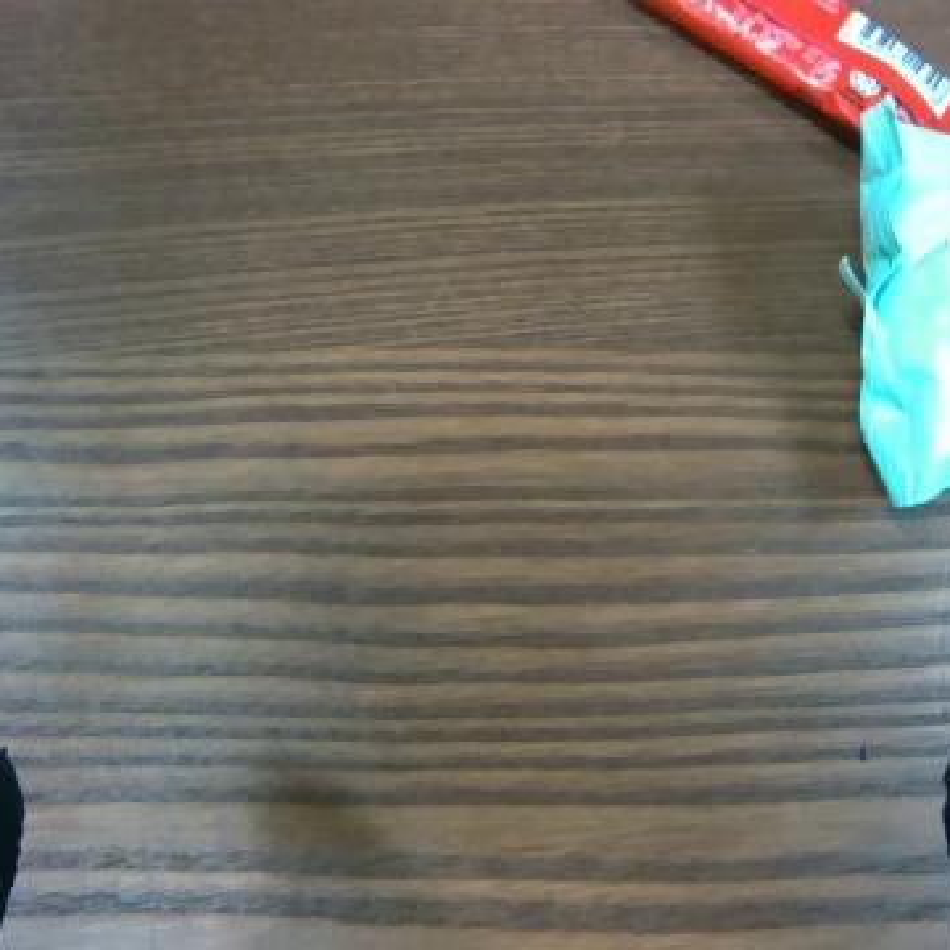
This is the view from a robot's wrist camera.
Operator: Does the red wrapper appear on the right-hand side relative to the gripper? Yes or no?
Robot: Yes
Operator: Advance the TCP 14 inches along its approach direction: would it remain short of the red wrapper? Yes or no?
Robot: No
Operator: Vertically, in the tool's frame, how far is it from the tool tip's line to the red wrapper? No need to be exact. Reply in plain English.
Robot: For the arm to point straight at the red wrapper, its up/down shift in the gripper's own frame is 3 inches up.
